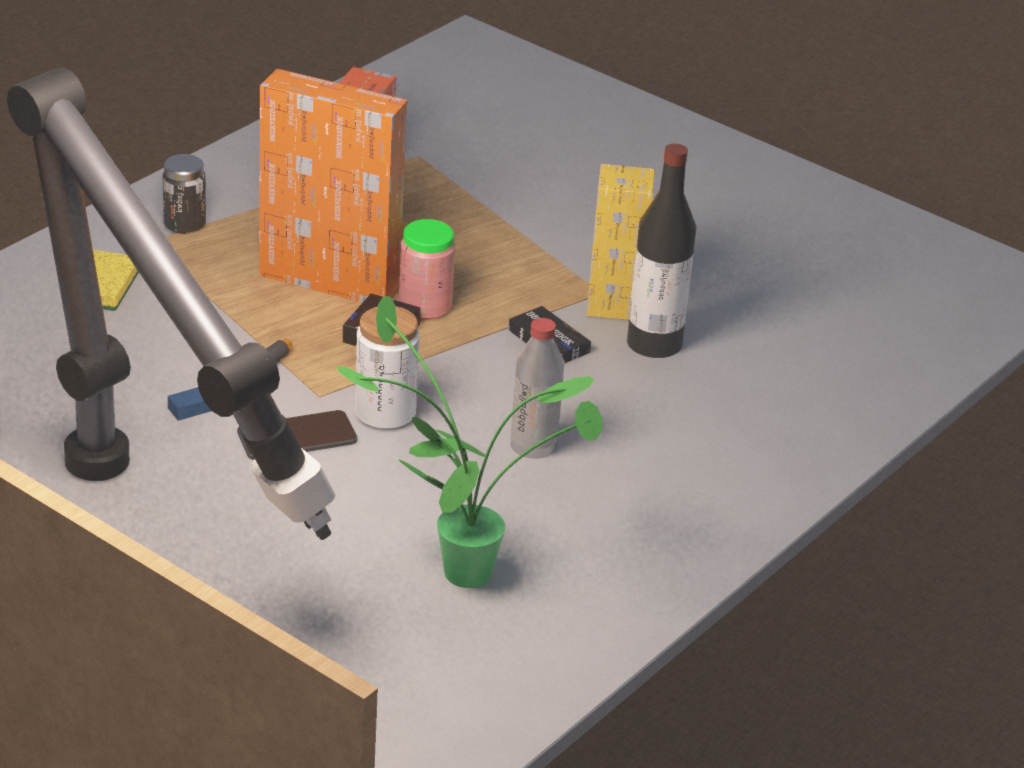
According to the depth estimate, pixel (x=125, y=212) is 280 cm from the camera.
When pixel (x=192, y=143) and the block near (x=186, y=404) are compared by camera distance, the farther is pixel (x=192, y=143).
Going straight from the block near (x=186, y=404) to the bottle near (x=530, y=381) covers 44 cm.
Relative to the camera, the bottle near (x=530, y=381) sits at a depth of 313 cm.
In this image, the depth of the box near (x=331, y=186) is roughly 337 cm.
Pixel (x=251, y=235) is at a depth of 358 cm.
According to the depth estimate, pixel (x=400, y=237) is 344 cm from the camera.
